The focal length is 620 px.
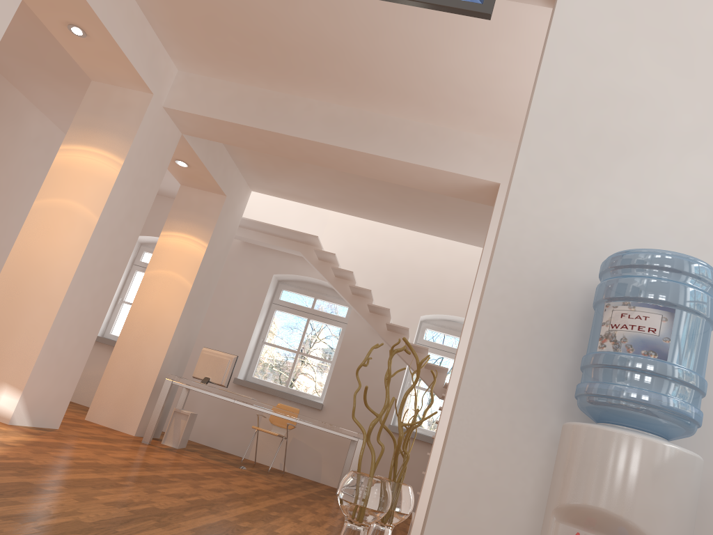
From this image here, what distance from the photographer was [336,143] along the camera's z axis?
543cm

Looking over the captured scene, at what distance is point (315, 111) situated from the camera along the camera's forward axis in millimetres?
5547

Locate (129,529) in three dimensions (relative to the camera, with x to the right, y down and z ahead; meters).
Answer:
(-1.00, 1.15, 2.72)

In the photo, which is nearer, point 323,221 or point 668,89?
point 668,89

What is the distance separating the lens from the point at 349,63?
4.88 meters

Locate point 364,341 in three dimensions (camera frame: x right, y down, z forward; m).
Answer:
(0.12, 1.07, 8.88)

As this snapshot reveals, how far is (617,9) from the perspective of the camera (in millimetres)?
2735

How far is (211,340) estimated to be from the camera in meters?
9.10

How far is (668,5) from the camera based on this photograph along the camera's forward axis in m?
2.72

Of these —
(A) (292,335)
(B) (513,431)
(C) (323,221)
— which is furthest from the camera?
(A) (292,335)

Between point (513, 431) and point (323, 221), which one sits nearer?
point (513, 431)

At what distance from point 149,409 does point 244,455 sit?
1.44 meters

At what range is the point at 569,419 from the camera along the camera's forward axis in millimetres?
2239

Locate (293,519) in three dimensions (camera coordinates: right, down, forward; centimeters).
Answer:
(-46, 182, 447)

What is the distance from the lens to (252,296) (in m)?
9.24

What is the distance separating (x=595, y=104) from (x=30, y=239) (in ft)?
15.0

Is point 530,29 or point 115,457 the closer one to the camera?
point 530,29

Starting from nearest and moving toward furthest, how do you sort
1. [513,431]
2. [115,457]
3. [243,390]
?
[513,431] → [115,457] → [243,390]

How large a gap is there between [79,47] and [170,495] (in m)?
3.65

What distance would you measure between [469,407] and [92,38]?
14.1 feet

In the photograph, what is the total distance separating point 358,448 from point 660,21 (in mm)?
5067

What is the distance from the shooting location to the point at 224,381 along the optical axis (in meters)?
6.96

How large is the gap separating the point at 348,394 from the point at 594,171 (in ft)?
21.7
